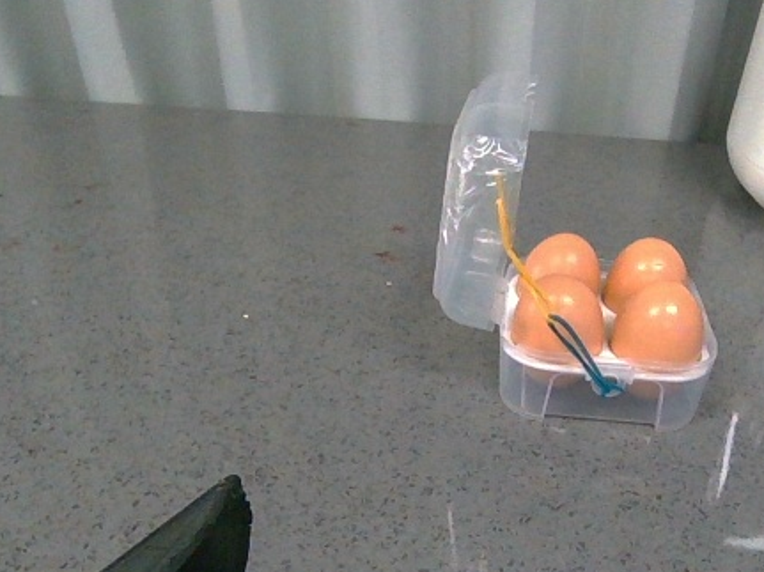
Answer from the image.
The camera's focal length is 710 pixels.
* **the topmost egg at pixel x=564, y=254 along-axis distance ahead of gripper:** 25.2 centimetres
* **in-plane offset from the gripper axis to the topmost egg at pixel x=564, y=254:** right 3.7 centimetres; down 6.4 centimetres
